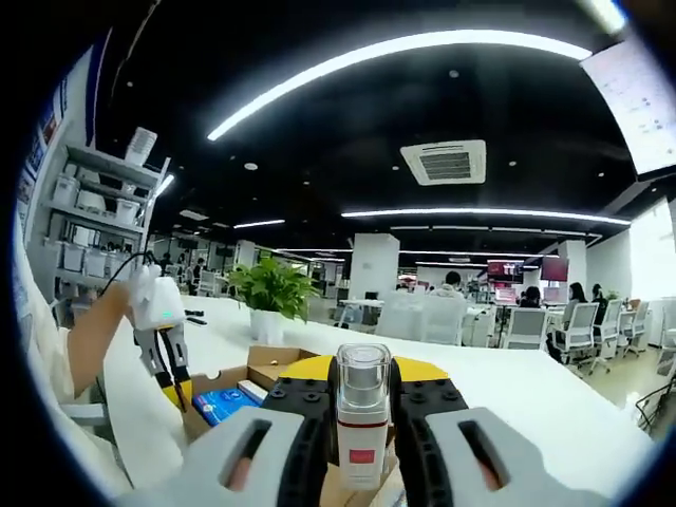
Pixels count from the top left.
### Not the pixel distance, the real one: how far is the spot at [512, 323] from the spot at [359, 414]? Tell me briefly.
The spot at [359, 414] lies at a distance from the spot at [512, 323] of about 247 cm.

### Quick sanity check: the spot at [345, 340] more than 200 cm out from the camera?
no

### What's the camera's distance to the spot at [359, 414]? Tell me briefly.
The depth of the spot at [359, 414] is 9 cm.

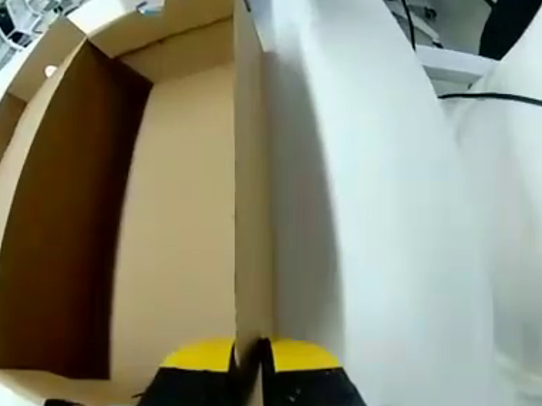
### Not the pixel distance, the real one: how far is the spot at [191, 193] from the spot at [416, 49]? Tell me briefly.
The spot at [416, 49] lies at a distance from the spot at [191, 193] of about 37 cm.

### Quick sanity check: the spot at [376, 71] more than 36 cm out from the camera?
no

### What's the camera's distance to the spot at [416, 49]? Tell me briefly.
The depth of the spot at [416, 49] is 35 cm.

